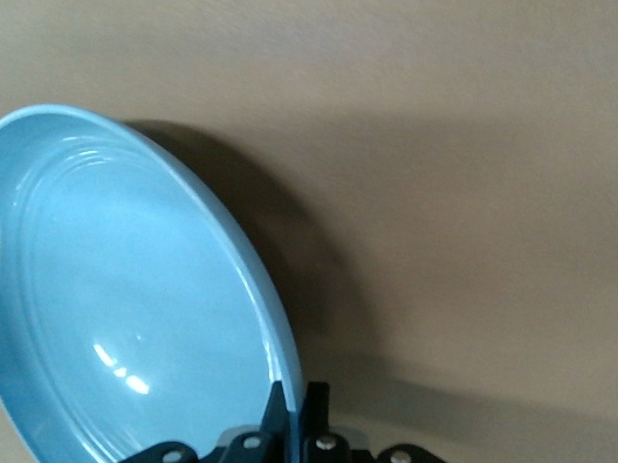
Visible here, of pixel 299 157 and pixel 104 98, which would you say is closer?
pixel 299 157

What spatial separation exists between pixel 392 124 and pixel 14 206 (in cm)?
19.3

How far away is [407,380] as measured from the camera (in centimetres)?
15.9

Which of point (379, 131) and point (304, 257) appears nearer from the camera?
point (379, 131)

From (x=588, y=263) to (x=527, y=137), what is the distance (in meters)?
0.039

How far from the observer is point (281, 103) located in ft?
0.495

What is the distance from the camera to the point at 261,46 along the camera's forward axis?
5.84 inches

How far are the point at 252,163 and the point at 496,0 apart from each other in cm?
9.1

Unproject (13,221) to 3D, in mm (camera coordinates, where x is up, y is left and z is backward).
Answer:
(5, 146, -231)

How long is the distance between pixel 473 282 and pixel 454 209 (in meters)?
0.024

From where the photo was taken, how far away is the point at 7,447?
0.335 meters

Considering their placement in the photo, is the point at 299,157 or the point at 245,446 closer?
the point at 245,446

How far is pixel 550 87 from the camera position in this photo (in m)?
0.114

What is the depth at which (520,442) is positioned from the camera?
14.6 cm

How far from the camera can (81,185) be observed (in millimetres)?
208

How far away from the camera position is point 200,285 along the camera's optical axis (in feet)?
0.623

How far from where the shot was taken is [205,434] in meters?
0.210

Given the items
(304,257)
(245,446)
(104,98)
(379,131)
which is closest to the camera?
(245,446)

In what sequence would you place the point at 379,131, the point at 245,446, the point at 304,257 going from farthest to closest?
the point at 304,257 → the point at 379,131 → the point at 245,446

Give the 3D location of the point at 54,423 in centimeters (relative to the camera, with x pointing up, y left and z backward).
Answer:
(-10.5, 13.8, -24.9)

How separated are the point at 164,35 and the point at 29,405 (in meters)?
0.206

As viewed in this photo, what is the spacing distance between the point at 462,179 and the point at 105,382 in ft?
0.685

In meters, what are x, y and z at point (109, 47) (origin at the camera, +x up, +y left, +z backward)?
(0.070, 0.076, -0.178)
